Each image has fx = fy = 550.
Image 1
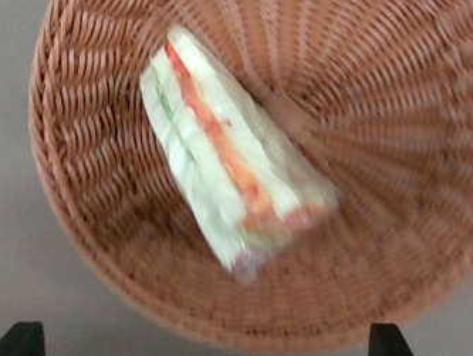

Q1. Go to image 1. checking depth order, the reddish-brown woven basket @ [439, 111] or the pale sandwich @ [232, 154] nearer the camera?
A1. The pale sandwich

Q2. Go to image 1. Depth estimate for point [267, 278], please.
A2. Approximately 37.7 cm

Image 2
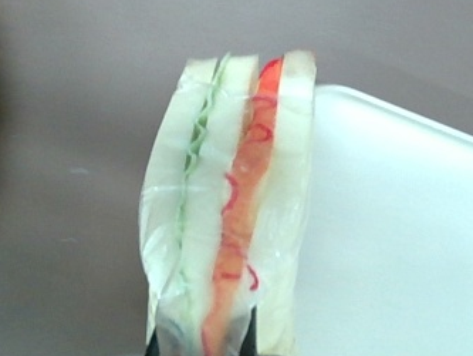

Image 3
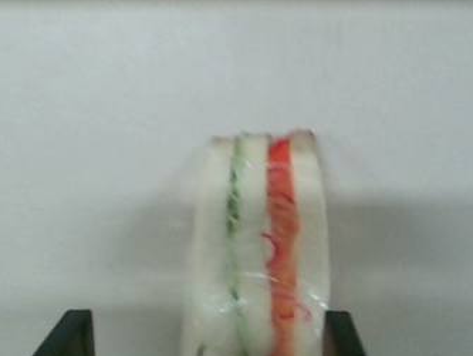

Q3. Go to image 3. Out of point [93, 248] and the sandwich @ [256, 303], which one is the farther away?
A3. Point [93, 248]

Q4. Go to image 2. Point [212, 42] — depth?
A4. Approximately 31.0 cm

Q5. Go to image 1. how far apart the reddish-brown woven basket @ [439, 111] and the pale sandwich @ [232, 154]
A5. Approximately 15.5 cm

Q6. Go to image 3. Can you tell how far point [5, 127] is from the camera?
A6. Approximately 24.7 cm

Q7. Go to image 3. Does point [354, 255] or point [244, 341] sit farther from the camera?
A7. Point [354, 255]

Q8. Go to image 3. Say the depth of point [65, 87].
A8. Approximately 24.6 cm

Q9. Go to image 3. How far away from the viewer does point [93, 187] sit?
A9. Approximately 25.0 cm

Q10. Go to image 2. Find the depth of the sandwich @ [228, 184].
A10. Approximately 15.5 cm

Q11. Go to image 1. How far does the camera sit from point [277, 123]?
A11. Approximately 35.4 cm

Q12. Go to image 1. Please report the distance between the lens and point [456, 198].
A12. Approximately 34.0 cm

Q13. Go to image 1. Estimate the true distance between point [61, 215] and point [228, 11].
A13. Approximately 16.0 cm

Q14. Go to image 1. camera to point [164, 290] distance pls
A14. Approximately 35.8 cm

